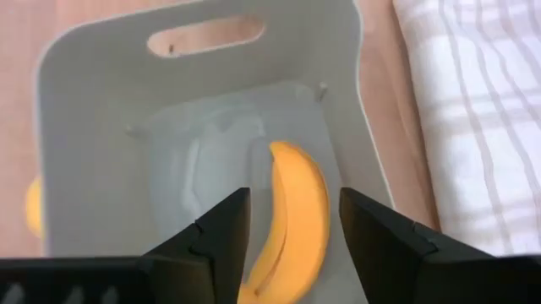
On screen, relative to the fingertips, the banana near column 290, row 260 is lower.
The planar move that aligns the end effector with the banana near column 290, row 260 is 0.0 in left and 1.7 in down.
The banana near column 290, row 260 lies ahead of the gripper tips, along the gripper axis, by 0.7 in.
